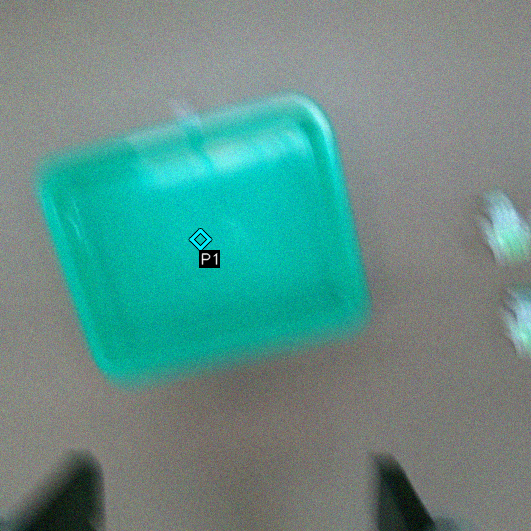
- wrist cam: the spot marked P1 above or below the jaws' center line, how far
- 9.3 cm up
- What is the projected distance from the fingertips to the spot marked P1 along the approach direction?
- 39.9 cm
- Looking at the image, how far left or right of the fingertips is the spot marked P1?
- 7.0 cm to the left
